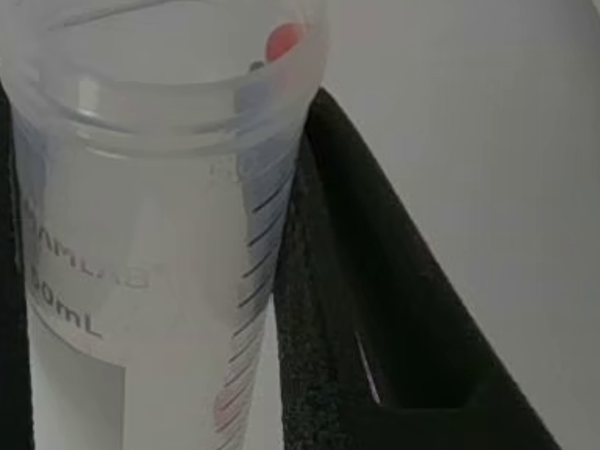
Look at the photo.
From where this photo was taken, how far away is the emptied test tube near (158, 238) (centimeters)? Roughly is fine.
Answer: 11cm
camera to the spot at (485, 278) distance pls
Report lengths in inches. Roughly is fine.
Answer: 16in
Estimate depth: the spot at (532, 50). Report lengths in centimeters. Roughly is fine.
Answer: 44cm
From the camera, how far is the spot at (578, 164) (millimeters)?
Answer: 420mm
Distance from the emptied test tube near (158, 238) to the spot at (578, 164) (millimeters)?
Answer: 333mm
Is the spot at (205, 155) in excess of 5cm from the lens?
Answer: yes
